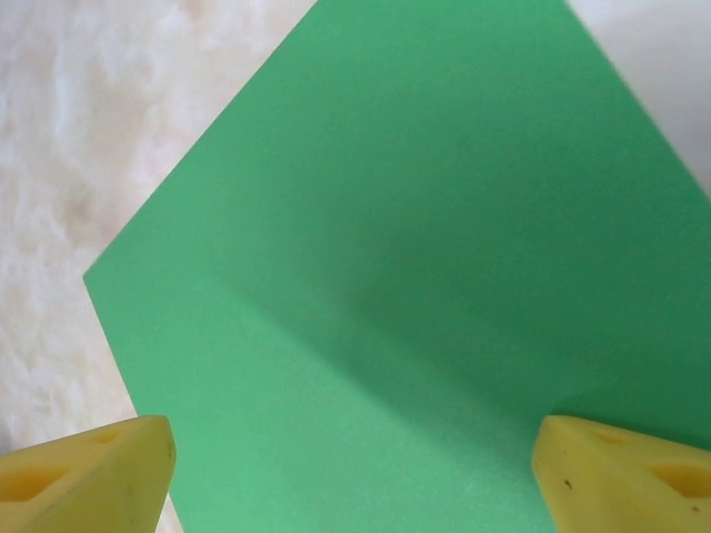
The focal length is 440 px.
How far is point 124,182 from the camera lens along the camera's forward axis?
0.16 meters

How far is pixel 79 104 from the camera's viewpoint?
17.1 centimetres

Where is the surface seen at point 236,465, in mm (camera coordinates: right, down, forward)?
(-40, 65, 145)

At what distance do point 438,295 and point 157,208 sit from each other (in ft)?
0.35

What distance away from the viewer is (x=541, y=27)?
0.274 feet

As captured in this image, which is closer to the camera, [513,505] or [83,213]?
[513,505]

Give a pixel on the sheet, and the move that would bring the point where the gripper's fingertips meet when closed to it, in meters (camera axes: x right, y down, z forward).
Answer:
[411, 255], offset (0.012, -0.039, 0.010)

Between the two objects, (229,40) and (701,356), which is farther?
(229,40)

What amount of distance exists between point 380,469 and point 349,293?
0.154 ft

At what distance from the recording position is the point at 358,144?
108 mm

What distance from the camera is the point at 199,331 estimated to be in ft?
0.48

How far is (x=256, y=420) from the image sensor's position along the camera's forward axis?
13.7 centimetres

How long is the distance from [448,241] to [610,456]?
0.166ft

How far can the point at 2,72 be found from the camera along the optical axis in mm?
201

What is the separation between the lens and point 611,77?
0.08 meters

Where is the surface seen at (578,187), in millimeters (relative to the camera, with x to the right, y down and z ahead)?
(43, -16, 84)

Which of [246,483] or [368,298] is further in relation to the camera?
[246,483]

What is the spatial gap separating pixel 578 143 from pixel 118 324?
170mm
